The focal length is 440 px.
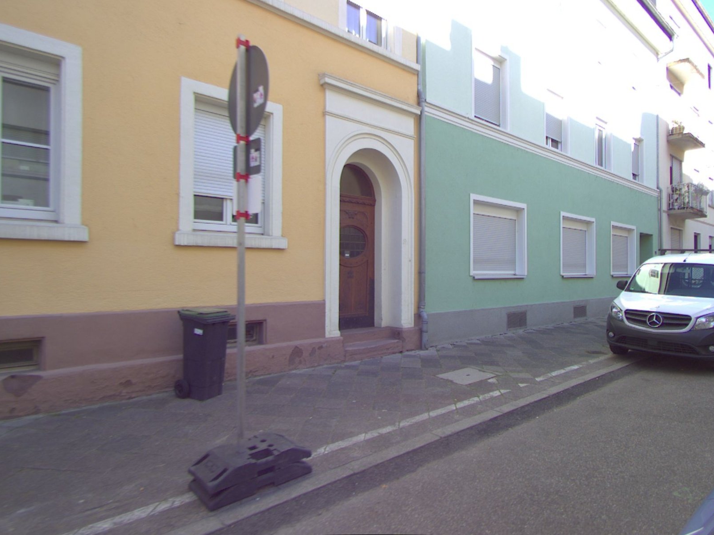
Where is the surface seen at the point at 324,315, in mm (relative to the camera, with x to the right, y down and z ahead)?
(-475, 681, 6517)

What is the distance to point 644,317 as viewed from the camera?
6.89 m

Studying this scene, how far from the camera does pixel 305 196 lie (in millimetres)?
6402

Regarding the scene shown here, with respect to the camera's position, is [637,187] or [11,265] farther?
[637,187]

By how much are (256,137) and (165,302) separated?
288 cm

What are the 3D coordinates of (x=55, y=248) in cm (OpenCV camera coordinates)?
(-301, -18, 458)

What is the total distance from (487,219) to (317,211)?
15.0 ft

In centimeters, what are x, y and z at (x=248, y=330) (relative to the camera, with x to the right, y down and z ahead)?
(-145, 81, 606)

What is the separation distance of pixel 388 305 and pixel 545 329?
171 inches

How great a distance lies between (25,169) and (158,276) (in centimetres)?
173

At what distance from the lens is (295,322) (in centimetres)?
621

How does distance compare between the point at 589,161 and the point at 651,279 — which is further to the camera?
the point at 589,161

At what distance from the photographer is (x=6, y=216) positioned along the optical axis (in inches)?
177

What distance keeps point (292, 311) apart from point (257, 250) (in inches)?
37.6

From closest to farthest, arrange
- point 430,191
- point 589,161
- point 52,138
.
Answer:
point 52,138 → point 430,191 → point 589,161

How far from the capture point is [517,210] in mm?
10235

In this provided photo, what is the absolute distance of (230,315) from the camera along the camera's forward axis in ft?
16.7

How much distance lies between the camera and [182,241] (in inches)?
207

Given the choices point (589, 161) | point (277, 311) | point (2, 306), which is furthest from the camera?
point (589, 161)

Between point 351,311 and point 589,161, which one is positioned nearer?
point 351,311

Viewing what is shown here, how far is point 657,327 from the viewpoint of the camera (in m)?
6.54

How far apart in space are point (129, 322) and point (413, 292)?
4452 mm

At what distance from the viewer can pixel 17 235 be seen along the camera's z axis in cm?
434
